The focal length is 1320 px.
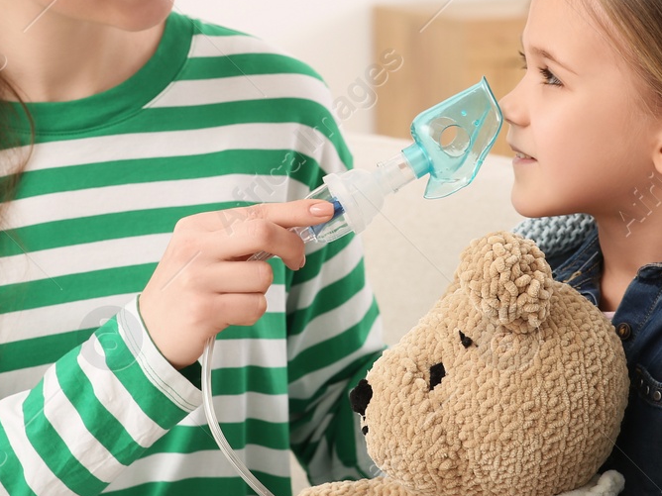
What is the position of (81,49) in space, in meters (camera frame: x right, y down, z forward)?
(-0.23, -0.18, 1.21)

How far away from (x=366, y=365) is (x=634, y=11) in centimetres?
50

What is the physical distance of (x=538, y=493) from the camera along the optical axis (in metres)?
0.89

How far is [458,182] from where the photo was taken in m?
1.06

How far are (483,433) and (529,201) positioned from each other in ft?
0.65

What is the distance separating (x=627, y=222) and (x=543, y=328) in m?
0.17

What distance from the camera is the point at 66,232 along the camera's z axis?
1.20 meters

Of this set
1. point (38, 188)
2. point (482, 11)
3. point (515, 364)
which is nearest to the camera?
point (515, 364)

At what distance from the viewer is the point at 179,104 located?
4.10 feet

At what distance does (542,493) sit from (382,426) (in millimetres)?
115

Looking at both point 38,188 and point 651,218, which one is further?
point 38,188

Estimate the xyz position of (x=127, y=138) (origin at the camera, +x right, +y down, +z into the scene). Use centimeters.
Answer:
(-19, -10, 123)

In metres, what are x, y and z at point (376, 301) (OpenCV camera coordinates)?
(0.05, 0.06, 1.45)

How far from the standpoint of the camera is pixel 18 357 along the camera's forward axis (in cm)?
119

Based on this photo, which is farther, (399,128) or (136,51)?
(399,128)

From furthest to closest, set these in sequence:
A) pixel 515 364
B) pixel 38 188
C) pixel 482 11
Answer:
pixel 482 11, pixel 38 188, pixel 515 364

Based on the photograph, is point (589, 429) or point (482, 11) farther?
point (482, 11)

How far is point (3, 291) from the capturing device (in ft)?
3.89

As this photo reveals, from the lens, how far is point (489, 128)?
102 cm

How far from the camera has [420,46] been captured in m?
2.96

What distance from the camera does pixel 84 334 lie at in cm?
120

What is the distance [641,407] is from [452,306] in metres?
0.17

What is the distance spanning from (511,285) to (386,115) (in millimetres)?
2325
